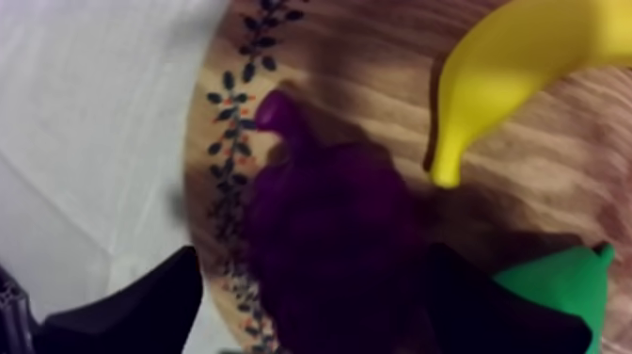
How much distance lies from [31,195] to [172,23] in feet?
0.563

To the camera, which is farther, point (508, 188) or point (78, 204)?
point (78, 204)

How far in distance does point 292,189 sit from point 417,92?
0.214 feet

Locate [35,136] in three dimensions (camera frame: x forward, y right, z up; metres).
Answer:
(0.191, -0.200, 0.029)

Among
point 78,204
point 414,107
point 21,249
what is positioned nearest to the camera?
point 414,107

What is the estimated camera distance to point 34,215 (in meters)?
0.206

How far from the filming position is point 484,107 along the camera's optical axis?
0.116 metres

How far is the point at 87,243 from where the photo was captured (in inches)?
7.68

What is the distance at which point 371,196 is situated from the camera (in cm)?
10.9

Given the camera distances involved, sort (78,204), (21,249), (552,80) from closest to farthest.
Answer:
1. (552,80)
2. (78,204)
3. (21,249)

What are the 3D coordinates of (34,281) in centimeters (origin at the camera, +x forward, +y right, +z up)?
(22.2, -24.1, -8.5)

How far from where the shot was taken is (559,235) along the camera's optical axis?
0.140 m

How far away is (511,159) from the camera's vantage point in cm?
13.9

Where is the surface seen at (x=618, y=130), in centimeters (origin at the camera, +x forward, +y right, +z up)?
(12.4, 13.0, 2.2)

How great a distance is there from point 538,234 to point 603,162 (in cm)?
4.5

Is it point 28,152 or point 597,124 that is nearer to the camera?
point 597,124

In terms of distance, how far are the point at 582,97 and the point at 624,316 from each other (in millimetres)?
117

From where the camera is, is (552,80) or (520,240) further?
(520,240)

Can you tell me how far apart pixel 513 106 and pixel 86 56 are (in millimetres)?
216

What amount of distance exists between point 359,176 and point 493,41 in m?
0.066

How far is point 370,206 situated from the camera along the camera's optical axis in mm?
109

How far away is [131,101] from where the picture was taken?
0.169m

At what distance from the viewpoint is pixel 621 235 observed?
0.431 ft
